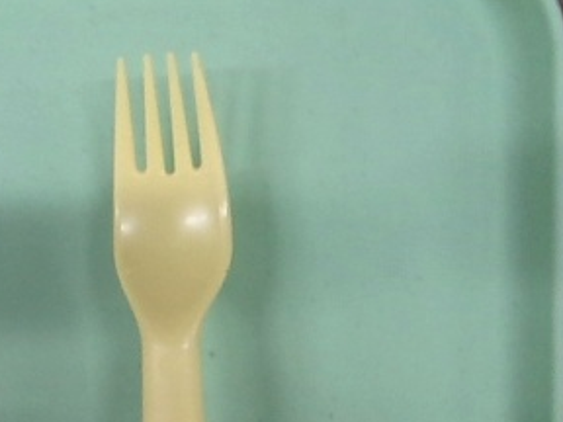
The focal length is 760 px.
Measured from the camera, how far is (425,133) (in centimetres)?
17.4

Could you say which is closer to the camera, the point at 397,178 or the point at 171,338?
the point at 171,338

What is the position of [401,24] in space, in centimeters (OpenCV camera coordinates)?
(2.7, -4.2, 17.4)

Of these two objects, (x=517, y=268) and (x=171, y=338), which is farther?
(x=517, y=268)

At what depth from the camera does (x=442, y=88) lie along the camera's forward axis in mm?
174

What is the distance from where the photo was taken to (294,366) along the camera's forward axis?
17.5 cm

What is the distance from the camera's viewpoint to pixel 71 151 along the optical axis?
175 millimetres

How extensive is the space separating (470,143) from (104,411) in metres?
0.10

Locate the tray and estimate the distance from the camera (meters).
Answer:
(419,170), 0.174 meters

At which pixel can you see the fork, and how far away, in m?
[167, 239], 0.151 m

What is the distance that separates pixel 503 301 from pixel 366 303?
3.1 cm

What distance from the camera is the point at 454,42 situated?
0.17 meters

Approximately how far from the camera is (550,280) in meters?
0.17

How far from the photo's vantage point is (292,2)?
0.17 meters

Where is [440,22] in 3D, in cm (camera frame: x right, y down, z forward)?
(3.5, -4.2, 17.4)

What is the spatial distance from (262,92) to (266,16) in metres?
0.02

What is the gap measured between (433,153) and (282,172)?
3.4 centimetres

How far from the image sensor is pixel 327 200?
0.17 metres
